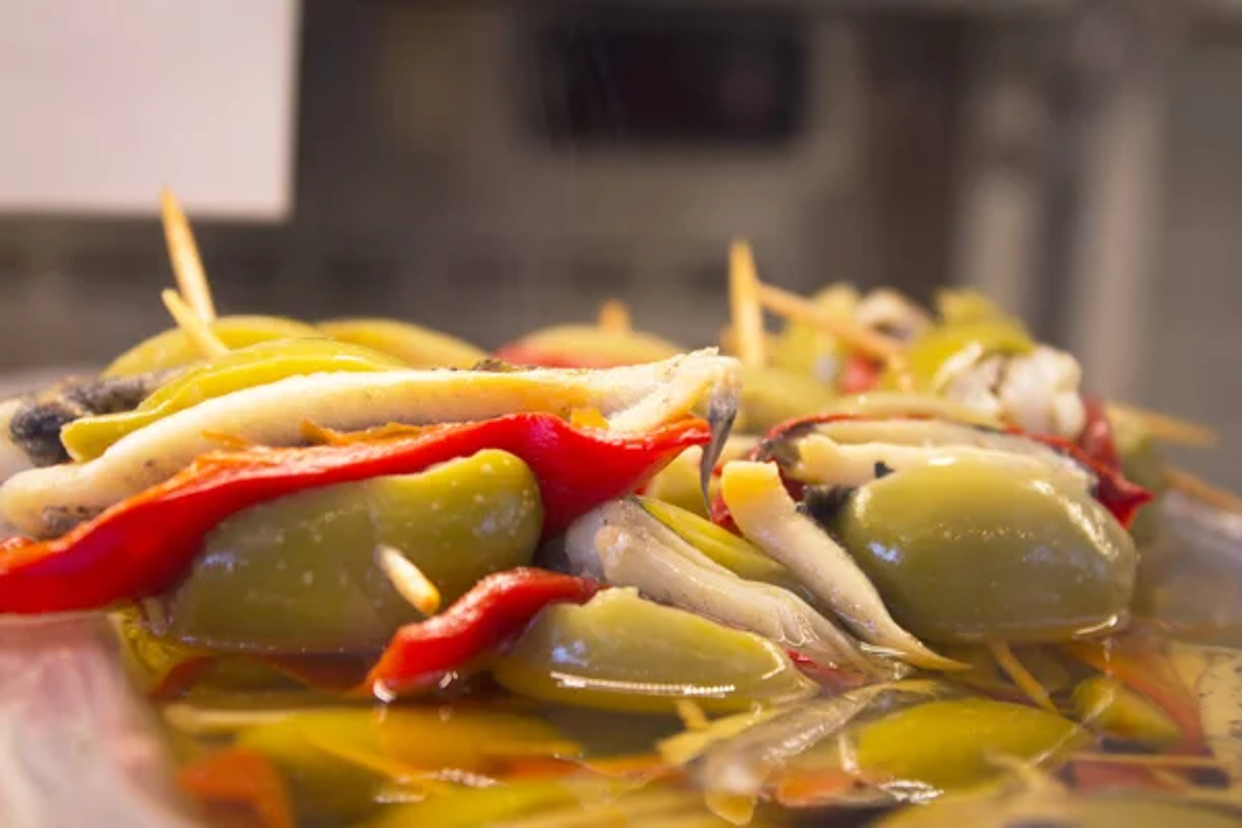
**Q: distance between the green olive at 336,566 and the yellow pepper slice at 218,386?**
Approximately 0.8 inches.

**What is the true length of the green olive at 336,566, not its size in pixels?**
Approximately 1.2 inches.

